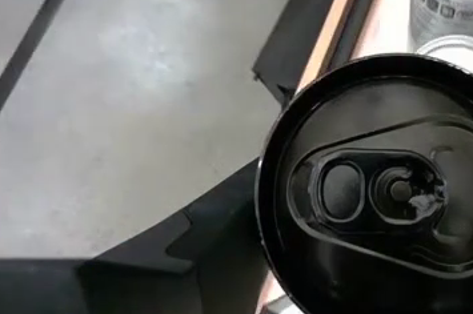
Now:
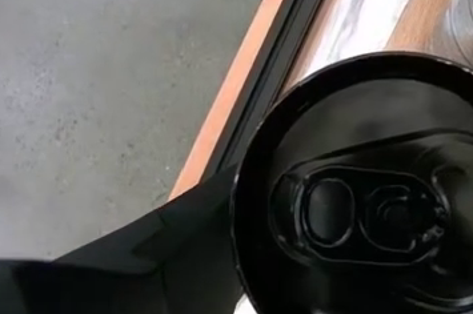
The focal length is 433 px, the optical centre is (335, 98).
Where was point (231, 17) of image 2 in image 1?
[253, 126]
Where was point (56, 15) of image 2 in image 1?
[99, 134]
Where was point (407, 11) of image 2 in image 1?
hidden
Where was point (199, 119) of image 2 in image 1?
hidden
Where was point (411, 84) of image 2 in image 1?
moved
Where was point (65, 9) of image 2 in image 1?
[107, 129]
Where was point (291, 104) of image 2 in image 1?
moved
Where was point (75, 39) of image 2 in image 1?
[114, 154]
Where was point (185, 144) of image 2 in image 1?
hidden
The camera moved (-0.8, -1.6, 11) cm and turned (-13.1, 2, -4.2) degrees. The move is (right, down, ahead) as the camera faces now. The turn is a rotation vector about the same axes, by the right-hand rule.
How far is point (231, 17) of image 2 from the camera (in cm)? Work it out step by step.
In image 1: (253, 126)
Lens distortion: small
Corrected for the turn = (253, 126) rotated by (13.1, -2, 4.2) degrees = (238, 19)
Parallax in x = 238 − 231 = 7 px, too small to triangulate
Depth ≈ 111.9 cm
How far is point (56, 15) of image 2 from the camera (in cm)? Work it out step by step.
In image 1: (99, 134)
Lens distortion: small
Corrected for the turn = (99, 134) rotated by (13.1, -2, 4.2) degrees = (78, 16)
Parallax in x = 78 − 56 = 22 px
Pixels from centre = 78 − 335 = -257 px
Depth = (focal length × move right − pixels from centre × move ahead) ÷ parallax = (433 × (-0.8) − (-257) × 11) ÷ 22 = (-346.4 − (-2827)) ÷ 22 = 2480.6 ÷ 22 = 112.8 cm
